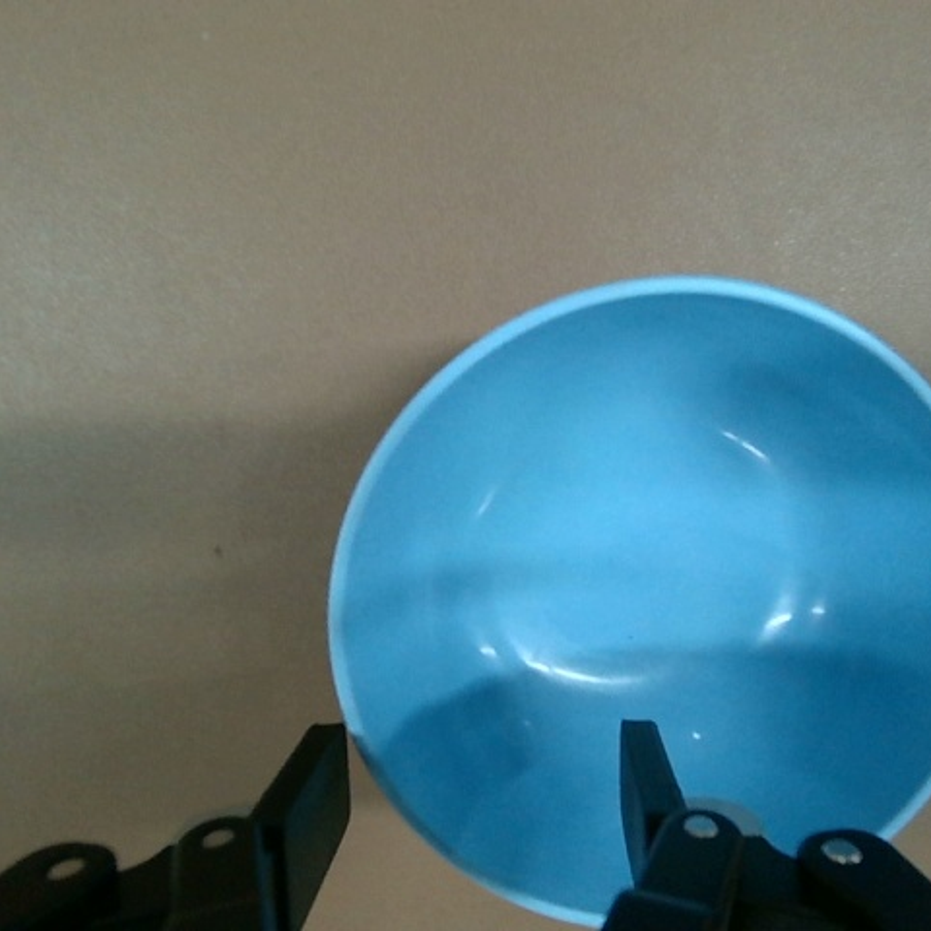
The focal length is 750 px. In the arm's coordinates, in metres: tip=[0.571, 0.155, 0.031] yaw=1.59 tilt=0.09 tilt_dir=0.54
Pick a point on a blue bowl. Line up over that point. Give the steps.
Blue bowl: pixel (677, 503)
Spot straight below the gripper: (485, 727)
Offset right in the image ≈ 0.051 m
Offset up in the image ≈ 0.048 m
Image right, in the arm's axes = (cos(yaw), sin(yaw)) = (cos(1.59), sin(1.59)) = (-0.019, 1.000)
Image up, in the arm's axes = (-sin(yaw), cos(yaw)) = (-1.000, -0.019)
Move = offset right · image right + offset up · image up = 0.051 · (-0.019, 1.000) + 0.048 · (-1.000, -0.019) = (-0.049, 0.050) m
Target = tip + move = (0.571, 0.155) + (-0.049, 0.050) = (0.522, 0.205) m
Distance to move = √((-0.049)² + 0.050²) = 0.070 m
Lined up to begin with (within 0.02 m)? 0.070 ≥ 0.02, so no
